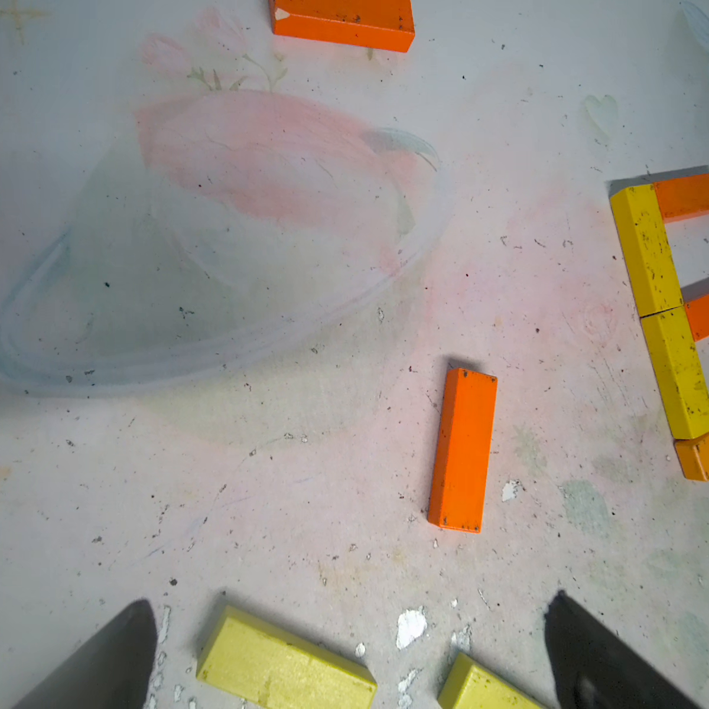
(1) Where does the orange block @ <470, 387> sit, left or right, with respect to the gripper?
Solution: Pretty sure it's right.
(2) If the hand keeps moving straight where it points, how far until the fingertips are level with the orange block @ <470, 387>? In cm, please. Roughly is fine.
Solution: Something like 15 cm.
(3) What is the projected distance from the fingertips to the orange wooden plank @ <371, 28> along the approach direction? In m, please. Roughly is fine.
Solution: I'd say 0.24 m.
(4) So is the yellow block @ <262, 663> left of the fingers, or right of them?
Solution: That's left.
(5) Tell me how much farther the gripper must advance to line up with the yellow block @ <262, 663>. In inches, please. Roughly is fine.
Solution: Close to 2 in.
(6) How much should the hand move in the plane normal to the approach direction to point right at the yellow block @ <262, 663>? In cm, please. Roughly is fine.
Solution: To line the gripper up with the yellow block @ <262, 663> in its own frame, it should move 4 cm to the left and 12 cm down.
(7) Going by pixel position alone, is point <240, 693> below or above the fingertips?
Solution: In the image, point <240, 693> is below the fingertips.
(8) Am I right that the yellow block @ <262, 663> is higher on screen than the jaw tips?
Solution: No.
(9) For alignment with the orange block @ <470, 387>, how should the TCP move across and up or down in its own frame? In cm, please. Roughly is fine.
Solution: The in-plane displacement from the gripper axis to the orange block @ <470, 387> amounts to 7 cm to the right and 3 cm down.
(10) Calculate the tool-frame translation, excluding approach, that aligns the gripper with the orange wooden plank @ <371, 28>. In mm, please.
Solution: Move the gripper 13 mm to the right and 156 mm up.
